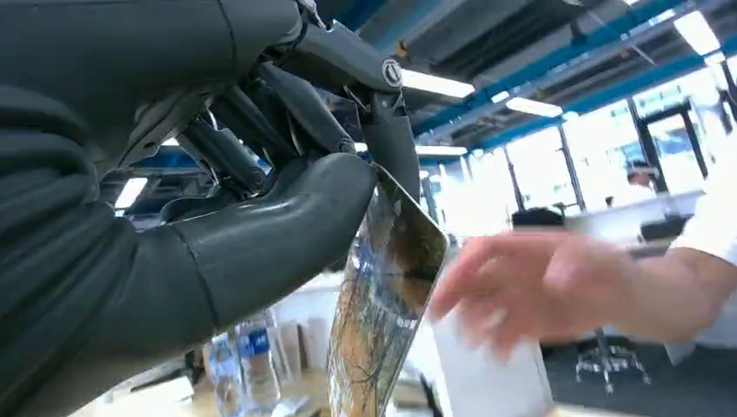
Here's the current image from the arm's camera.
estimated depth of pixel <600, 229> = 2.2 meters.
